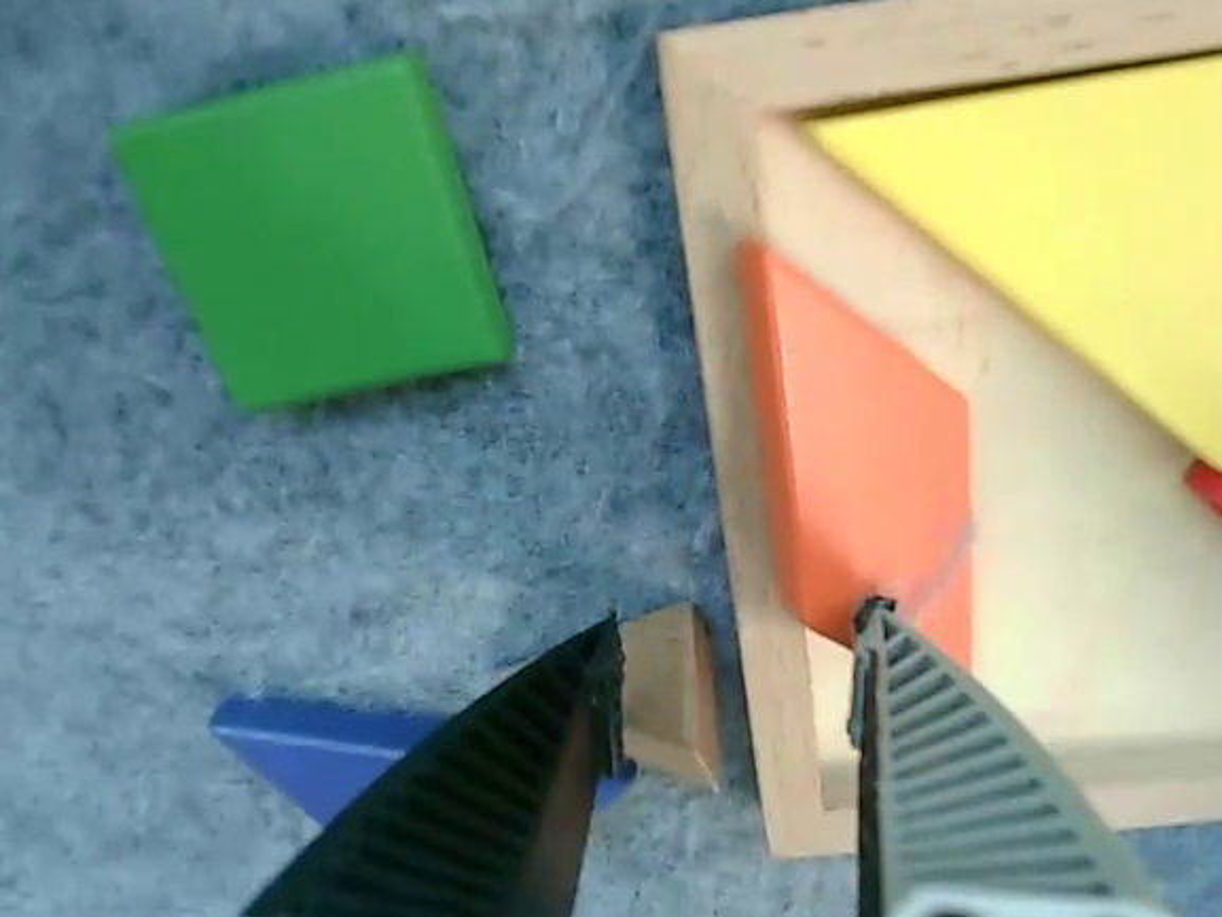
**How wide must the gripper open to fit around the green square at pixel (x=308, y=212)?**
The green square at pixel (x=308, y=212) is approximately 3.5 centimeters in width.

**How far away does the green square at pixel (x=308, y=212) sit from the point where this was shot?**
The range from the camera to the green square at pixel (x=308, y=212) is 10.8 centimeters.

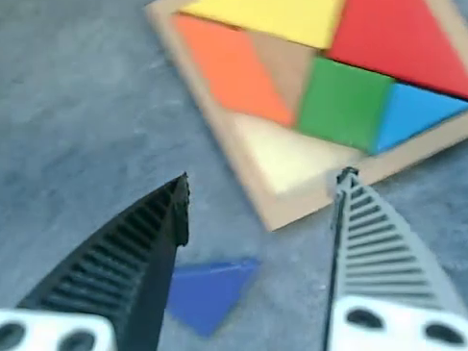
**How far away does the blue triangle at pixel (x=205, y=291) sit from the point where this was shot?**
The range from the camera to the blue triangle at pixel (x=205, y=291) is 20.8 centimeters.

